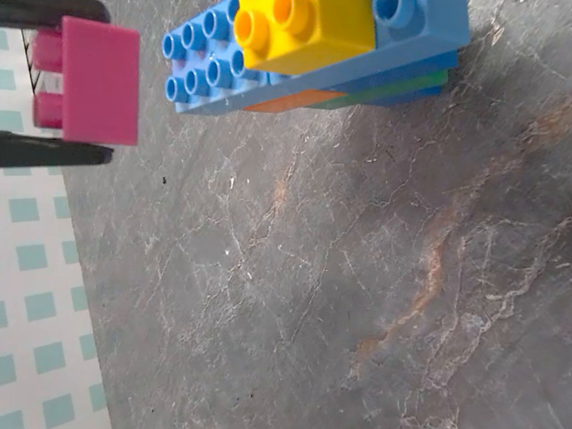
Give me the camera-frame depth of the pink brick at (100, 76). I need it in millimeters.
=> 142 millimetres
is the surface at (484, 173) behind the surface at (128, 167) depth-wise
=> no
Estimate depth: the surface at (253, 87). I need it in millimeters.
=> 163 millimetres
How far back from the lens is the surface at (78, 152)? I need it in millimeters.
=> 144 millimetres
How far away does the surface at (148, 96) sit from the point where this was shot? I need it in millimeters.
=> 420 millimetres
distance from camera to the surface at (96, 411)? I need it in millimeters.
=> 629 millimetres
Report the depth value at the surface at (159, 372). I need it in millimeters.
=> 459 millimetres
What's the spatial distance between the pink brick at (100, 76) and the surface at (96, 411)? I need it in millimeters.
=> 581 millimetres
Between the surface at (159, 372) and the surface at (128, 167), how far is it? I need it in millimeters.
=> 181 millimetres
